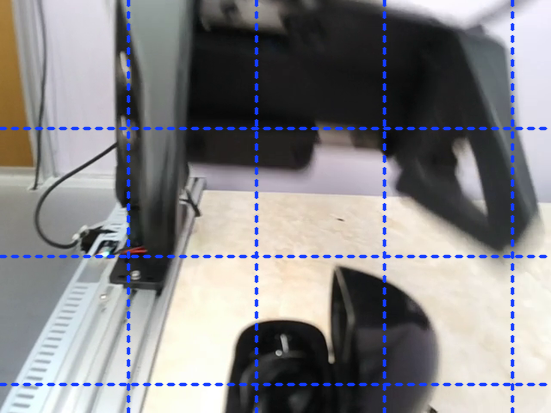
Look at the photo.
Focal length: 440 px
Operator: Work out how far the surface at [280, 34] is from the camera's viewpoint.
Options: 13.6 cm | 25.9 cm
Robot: 13.6 cm
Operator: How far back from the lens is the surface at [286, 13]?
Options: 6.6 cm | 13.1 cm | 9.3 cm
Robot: 13.1 cm
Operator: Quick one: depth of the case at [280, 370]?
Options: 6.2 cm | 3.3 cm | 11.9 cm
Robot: 6.2 cm
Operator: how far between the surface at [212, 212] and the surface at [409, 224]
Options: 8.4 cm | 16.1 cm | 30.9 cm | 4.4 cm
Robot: 30.9 cm
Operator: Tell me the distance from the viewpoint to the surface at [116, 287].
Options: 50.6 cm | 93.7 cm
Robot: 50.6 cm
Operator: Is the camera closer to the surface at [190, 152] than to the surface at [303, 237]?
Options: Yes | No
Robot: Yes
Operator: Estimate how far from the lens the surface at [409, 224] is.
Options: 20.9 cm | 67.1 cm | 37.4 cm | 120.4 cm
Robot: 67.1 cm
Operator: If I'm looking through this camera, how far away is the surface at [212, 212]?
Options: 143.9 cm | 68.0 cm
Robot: 68.0 cm
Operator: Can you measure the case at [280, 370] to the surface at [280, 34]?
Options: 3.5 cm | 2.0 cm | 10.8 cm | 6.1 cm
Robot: 10.8 cm
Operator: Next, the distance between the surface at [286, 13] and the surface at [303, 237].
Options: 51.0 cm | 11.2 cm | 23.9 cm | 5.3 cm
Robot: 51.0 cm
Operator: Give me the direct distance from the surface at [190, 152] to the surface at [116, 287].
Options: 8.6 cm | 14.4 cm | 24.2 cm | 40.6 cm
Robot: 40.6 cm
